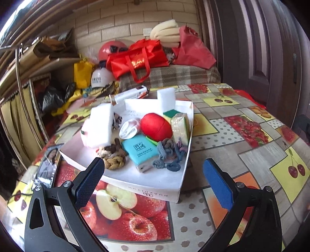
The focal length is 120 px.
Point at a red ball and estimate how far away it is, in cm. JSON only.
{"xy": [156, 127], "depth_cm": 22.0}
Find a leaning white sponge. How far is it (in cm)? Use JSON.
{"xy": [101, 128], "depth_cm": 21.1}
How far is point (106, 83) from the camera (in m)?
0.809
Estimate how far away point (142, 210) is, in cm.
13.5
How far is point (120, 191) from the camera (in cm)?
16.1
